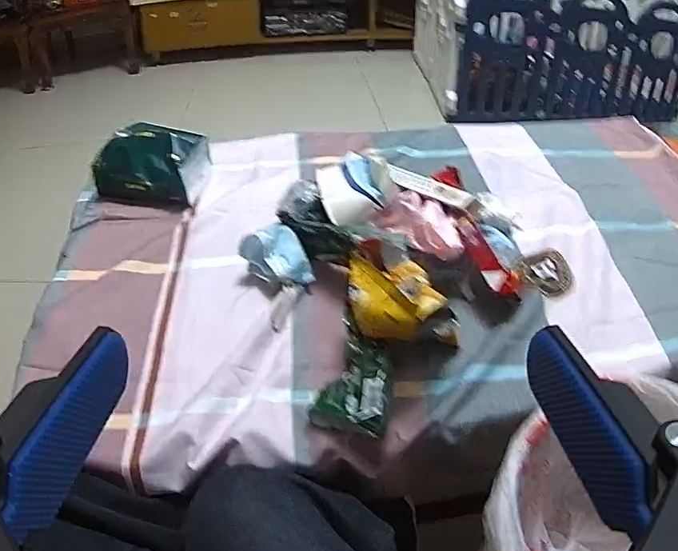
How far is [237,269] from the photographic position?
0.562m

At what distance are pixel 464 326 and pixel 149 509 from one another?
13.93 inches

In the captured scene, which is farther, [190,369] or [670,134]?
[670,134]

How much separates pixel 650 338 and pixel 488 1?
1448 mm

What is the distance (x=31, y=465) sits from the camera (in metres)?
0.077

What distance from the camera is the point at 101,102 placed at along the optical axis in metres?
2.042

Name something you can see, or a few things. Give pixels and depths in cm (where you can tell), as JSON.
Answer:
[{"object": "dark green bag", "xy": [150, 164], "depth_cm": 62.0}, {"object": "striped cloth", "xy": [626, 192], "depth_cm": 67.6}, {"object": "green wrapper", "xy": [358, 388], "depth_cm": 42.2}, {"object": "blue-and-white playpen fence", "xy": [586, 48], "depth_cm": 159.9}, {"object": "yellow packet", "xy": [398, 300], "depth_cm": 41.9}, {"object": "bin", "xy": [586, 528]}]

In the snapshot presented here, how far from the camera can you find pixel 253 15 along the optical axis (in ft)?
7.111

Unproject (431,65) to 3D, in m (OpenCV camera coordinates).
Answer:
(0.423, -0.928, 2.037)

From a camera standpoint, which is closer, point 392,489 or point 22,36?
point 392,489

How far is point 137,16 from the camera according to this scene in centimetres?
209.5

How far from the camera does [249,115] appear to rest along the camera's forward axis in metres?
1.901

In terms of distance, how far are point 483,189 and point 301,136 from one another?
312 mm

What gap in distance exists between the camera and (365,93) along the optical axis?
205.0 cm

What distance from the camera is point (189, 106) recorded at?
1.967 m

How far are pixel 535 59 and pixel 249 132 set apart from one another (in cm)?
114.8

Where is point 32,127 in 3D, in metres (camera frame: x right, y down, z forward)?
(-1.434, -0.636, 1.893)

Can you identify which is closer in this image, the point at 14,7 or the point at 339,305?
the point at 339,305
